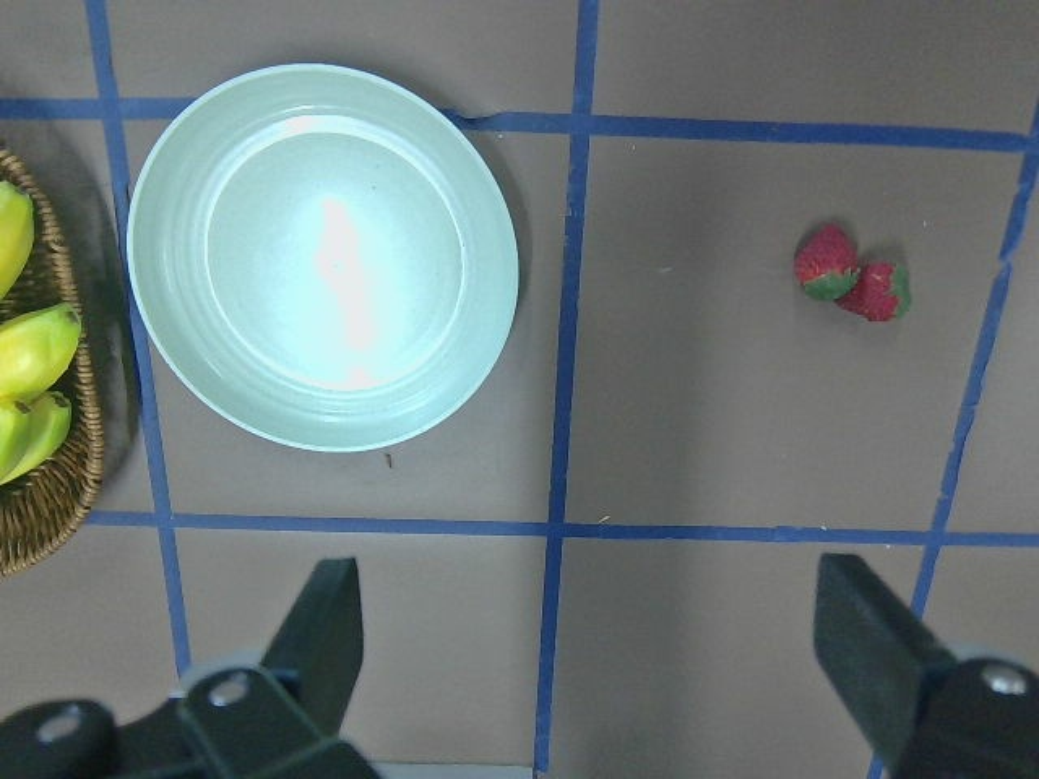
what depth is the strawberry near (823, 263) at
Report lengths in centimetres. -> 39 cm
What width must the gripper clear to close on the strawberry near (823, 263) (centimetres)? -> 3 cm
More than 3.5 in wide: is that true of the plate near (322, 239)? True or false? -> true
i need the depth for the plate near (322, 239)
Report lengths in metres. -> 0.40 m
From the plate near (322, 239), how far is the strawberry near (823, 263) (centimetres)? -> 26 cm
